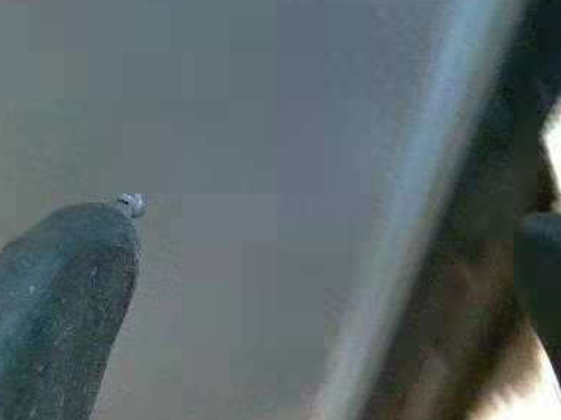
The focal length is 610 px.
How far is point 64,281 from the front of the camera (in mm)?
72

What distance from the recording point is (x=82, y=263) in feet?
0.249

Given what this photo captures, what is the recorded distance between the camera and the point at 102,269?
8.2 cm

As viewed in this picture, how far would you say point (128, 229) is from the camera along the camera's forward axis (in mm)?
91

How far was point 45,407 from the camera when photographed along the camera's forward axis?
2.67 inches

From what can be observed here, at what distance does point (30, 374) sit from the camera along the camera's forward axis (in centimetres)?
6.4

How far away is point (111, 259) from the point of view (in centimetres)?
8.5

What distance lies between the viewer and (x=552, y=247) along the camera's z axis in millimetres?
89

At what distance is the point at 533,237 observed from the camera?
0.307 ft
